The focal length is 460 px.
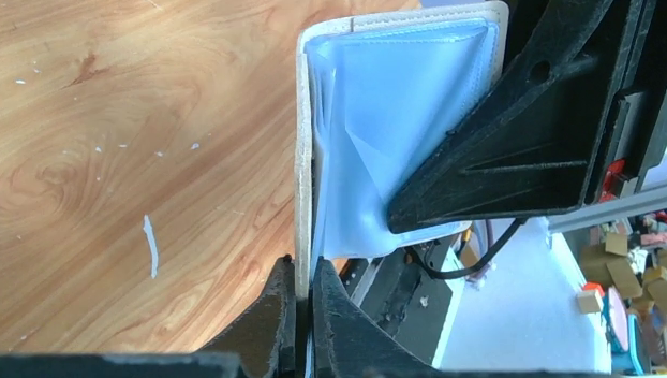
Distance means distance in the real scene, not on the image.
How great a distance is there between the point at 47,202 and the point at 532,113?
0.211 meters

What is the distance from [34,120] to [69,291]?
8.3 centimetres

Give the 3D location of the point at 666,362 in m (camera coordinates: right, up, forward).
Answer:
(2.576, -1.344, 3.613)

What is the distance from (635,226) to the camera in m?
4.445

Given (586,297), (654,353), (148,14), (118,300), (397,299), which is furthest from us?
(654,353)

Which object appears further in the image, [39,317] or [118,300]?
[118,300]

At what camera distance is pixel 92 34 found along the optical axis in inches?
9.93

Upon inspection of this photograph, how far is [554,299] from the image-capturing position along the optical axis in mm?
698

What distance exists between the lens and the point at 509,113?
170 millimetres

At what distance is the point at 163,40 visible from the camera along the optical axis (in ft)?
0.948

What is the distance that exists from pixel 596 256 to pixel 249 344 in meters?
4.511

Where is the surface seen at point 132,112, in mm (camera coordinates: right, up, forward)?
(-113, 43, 256)

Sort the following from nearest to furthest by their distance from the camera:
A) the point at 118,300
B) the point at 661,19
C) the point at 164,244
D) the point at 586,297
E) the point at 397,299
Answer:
the point at 661,19 < the point at 118,300 < the point at 164,244 < the point at 397,299 < the point at 586,297

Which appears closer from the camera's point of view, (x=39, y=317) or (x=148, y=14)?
(x=39, y=317)

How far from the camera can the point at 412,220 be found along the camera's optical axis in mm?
191

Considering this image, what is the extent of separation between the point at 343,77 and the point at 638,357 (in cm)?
437.4

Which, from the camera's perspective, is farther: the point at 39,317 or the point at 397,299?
the point at 397,299

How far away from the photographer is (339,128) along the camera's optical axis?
169mm

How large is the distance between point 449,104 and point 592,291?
75.4cm

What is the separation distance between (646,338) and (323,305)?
15.187 ft

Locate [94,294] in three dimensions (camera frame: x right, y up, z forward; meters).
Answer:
(-0.112, -0.050, 0.210)

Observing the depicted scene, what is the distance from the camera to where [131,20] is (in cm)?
27.4

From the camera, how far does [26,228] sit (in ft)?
0.644
